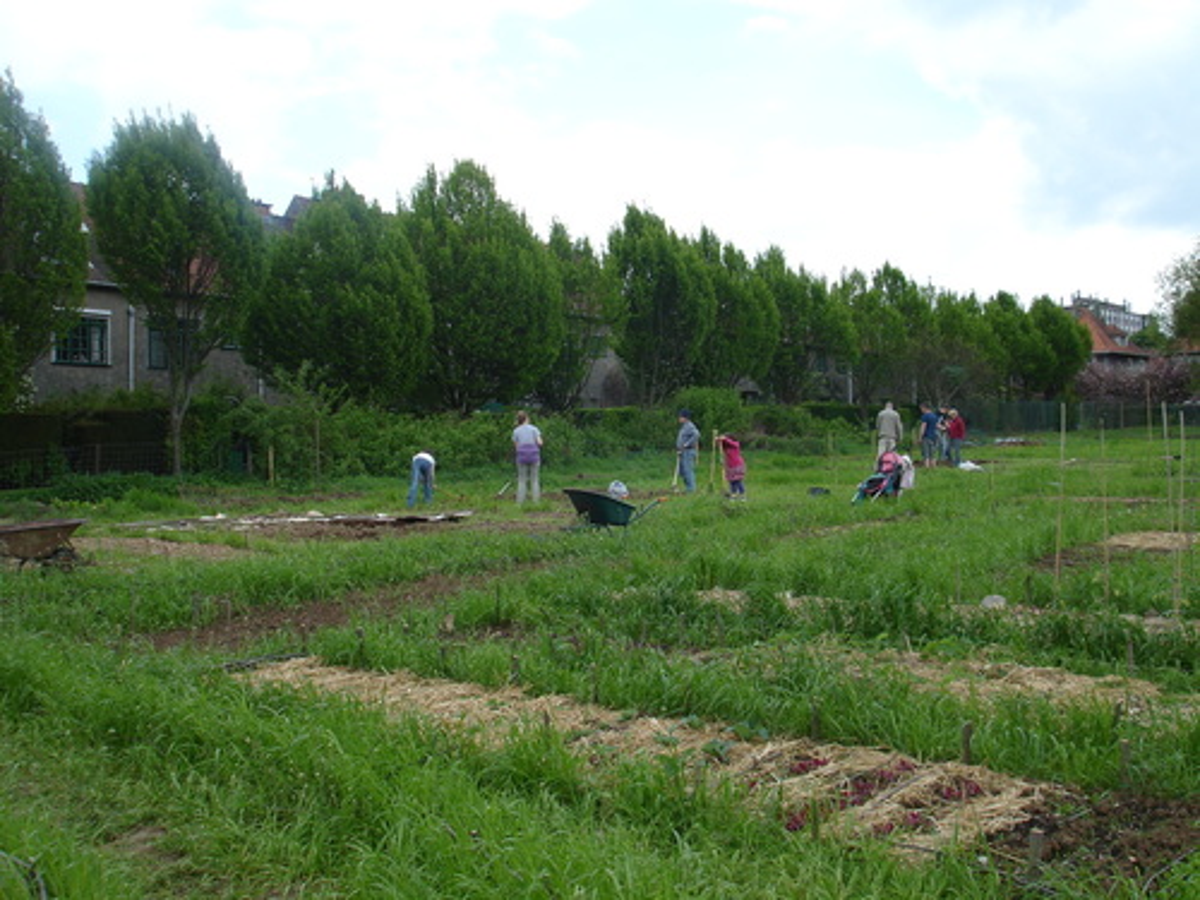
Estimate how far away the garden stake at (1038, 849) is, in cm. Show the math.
Edges: (1039, 827), (1033, 876)
Real size ≈ 15.0 cm
Size in pixels = sqrt((1039 - 1033)^2 + (876 - 827)^2) = 49 px
Focal length ≈ 1070 px
Depth = focal length * real size / size in pixels = 1070 * 15.0 / 49 = 327.6 cm
